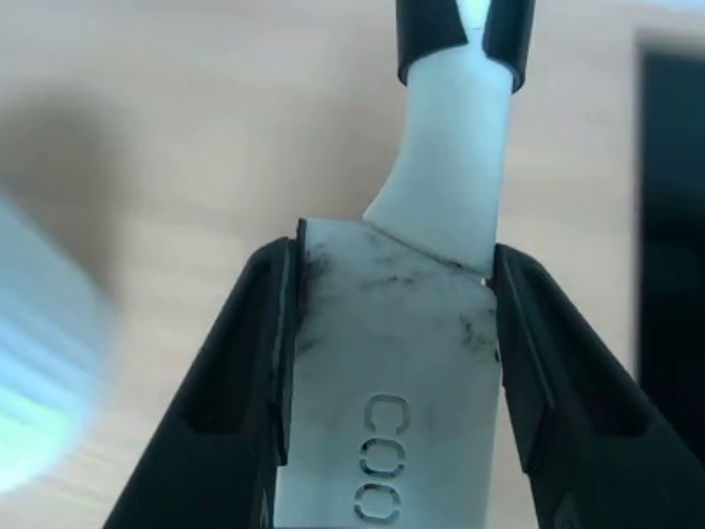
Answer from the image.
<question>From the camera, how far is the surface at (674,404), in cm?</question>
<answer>about 40.9 centimeters</answer>
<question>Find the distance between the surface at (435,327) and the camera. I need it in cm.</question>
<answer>about 12.9 centimeters</answer>
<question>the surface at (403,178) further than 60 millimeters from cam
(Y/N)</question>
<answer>Y</answer>
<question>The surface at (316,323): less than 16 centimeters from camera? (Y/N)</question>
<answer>Y</answer>
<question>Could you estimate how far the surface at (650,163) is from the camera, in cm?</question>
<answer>about 52.6 centimeters</answer>
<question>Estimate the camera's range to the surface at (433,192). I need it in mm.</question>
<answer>about 135 millimeters</answer>
